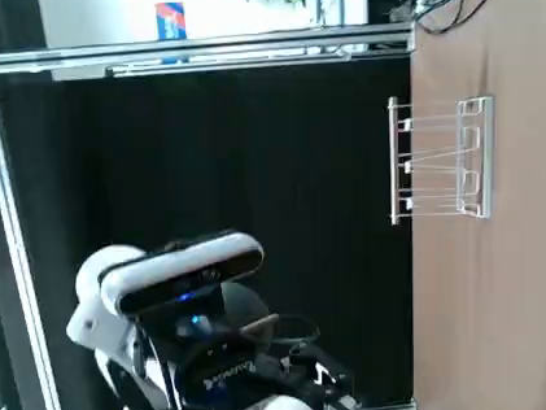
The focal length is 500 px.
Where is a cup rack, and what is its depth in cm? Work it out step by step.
Location: (440, 148)
Opposite edges: (440, 101), (443, 214)
Span in the image = √((443 − 440)² + (214 − 101)²) = 113 px
Real span ≈ 26.9 cm
Depth = focal length × real span / span in the image = 500 × 26.9 / 113 = 119.0 cm
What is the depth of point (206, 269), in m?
0.322
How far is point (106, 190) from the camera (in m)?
1.442
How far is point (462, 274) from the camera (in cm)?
115.4
